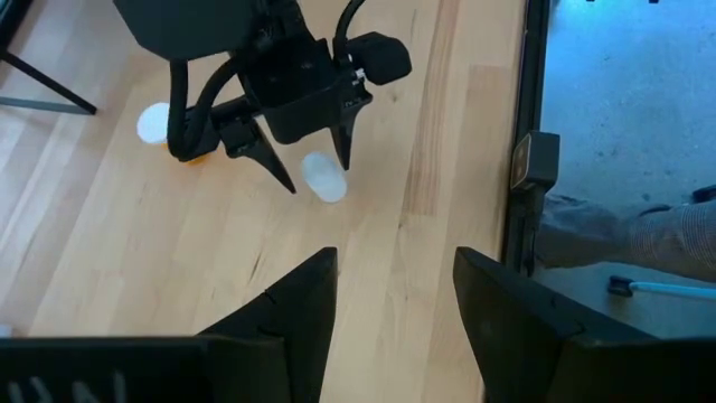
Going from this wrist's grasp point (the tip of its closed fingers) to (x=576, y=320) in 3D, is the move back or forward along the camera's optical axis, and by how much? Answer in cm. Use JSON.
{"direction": "back", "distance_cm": 4.7}

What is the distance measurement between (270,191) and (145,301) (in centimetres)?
17.5

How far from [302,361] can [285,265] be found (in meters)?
0.31

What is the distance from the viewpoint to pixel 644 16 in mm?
1395

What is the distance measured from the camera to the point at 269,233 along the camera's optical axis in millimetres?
384

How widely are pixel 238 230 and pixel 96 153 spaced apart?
22.9cm

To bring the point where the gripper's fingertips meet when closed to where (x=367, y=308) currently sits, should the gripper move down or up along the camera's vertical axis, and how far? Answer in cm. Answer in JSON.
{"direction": "down", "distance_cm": 8.0}

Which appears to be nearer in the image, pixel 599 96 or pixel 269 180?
pixel 269 180

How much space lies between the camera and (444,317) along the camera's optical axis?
334 millimetres

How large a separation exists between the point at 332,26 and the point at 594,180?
3.807ft

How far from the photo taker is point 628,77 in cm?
133.1

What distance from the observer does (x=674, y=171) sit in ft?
3.96

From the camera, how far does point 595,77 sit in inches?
53.09

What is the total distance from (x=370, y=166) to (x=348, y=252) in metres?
0.10

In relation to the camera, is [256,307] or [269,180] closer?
[256,307]

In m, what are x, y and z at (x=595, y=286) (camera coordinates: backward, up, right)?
(-1.108, -0.250, 0.724)

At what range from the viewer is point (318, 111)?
22.3 centimetres

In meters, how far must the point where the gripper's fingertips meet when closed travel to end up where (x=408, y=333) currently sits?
0.25

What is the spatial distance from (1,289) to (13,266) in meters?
0.03

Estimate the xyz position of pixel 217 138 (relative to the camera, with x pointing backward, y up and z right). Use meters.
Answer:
(-0.260, 0.048, -0.104)

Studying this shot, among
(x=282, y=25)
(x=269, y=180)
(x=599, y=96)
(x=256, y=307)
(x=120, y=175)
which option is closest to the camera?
(x=256, y=307)

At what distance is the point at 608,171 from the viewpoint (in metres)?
1.24

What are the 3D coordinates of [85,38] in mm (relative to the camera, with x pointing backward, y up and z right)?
(-515, 239, -397)

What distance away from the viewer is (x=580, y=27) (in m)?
1.42

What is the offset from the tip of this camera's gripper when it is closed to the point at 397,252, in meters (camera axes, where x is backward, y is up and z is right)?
(-0.248, -0.028, 0.026)

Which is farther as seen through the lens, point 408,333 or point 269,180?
point 269,180

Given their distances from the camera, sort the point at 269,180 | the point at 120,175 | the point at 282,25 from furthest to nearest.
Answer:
the point at 120,175, the point at 269,180, the point at 282,25
